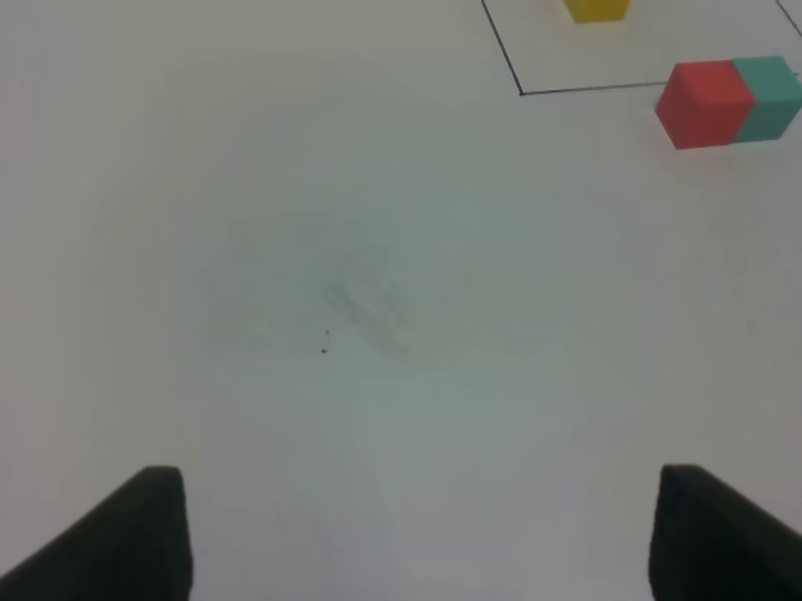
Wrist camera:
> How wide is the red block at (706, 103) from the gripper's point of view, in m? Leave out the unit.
0.062
